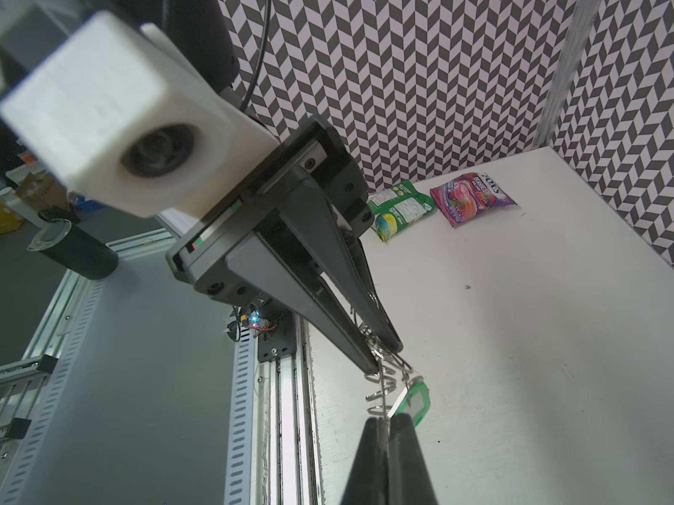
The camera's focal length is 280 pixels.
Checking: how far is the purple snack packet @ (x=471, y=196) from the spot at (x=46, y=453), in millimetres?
Approximately 914 millimetres.
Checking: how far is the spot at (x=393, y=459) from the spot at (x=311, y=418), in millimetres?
Approximately 440 millimetres.
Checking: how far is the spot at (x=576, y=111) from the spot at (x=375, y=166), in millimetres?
Approximately 468 millimetres.
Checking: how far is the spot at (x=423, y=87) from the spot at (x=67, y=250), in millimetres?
Approximately 803 millimetres.
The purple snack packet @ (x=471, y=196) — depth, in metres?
Approximately 0.622 metres.
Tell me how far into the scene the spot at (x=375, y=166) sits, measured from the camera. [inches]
Approximately 27.5 inches.
